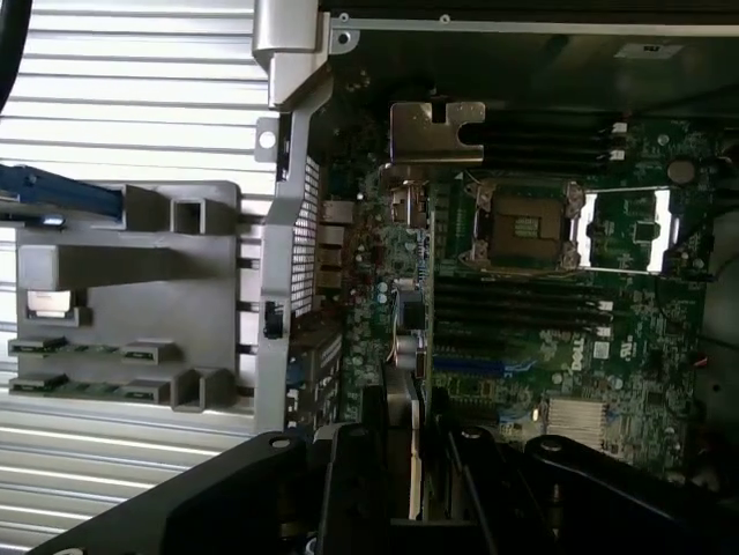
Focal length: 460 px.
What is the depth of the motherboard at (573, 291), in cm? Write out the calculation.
Real size ≈ 28.7 cm
Endpoints: (341, 276), (703, 300)
Size in the image = √((703 − 341)² + (300 − 276)²) = 363 px
Distance from the camera = focal length × real size ÷ size in the image = 460 × 28.7 ÷ 363 = 36.4 cm
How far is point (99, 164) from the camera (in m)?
0.428
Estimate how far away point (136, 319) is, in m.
0.423
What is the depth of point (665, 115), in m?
0.342
